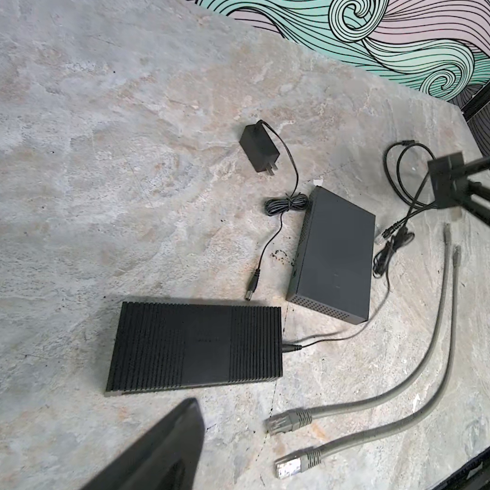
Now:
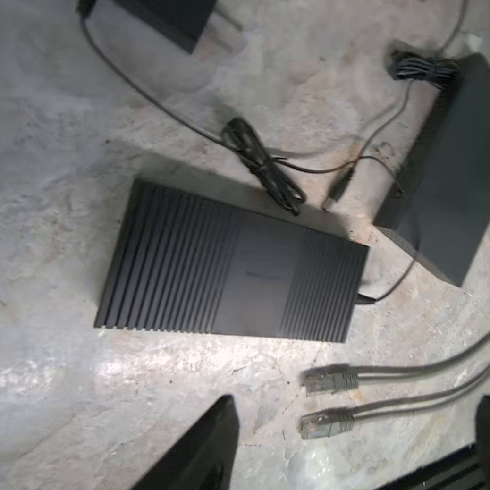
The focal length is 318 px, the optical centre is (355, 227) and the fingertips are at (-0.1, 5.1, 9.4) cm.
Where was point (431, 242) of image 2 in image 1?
[330, 295]
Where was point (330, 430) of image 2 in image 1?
[301, 465]
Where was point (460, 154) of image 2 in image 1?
[327, 238]
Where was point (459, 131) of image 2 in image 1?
[320, 226]
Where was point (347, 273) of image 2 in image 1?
[269, 326]
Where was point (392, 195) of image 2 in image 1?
[292, 276]
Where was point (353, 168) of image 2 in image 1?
[258, 268]
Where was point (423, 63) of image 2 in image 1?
[283, 202]
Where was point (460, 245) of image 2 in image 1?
[355, 290]
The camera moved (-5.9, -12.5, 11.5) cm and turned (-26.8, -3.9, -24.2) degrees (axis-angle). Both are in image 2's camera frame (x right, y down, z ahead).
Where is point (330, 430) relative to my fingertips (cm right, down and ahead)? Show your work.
Match in image 1: (301, 465)
Lens distortion: small
With the camera's turn undone = (301, 465) rotated by (26.8, 3.9, 24.2) degrees = (282, 256)
Shift in y = 256 - 430 = -174 px
Pixels from centre = 256 - 227 = 29 px
Depth = (focal length * move down - pixels from centre * move ahead) / shift = (318 * (-12.5) - 29 * 11.5) / (-174) = (-3975 - 333.5) / (-174) = -4308.5 / (-174) = 24.8 cm
Right of the camera ≈ -2.0 cm
Down from the camera ≈ 14.8 cm
Offset = (right, down, depth) - fingertips = (-2.0, 14.8, 24.8) - (-0.1, 5.1, 9.4) = (-1.9, 9.7, 15.4) cm
Between the fingers? no
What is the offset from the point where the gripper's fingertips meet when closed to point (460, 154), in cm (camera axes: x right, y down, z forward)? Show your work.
Match in image 1: (327, 238)
Lens distortion: small
With the camera's turn undone = (327, 238) rotated by (26.8, 3.9, 24.2) degrees = (378, 75)
Shift in x = 378 - 460 = -82 px
Pixels from centre = 378 - 355 = 23 px
Depth = (focal length * move right - pixels from centre * move ahead) / shift = (318 * (-5.9) - 23 * 11.5) / (-82) = (-1876.2 - 264.5) / (-82) = -2140.7 / (-82) = 26.1 cm
Right of the camera ≈ 8.6 cm
Down from the camera ≈ -5.6 cm
Offset = (right, down, depth) - fingertips = (8.6, -5.6, 26.1) - (-0.1, 5.1, 9.4) = (8.7, -10.7, 16.7) cm
Between the fingers? no
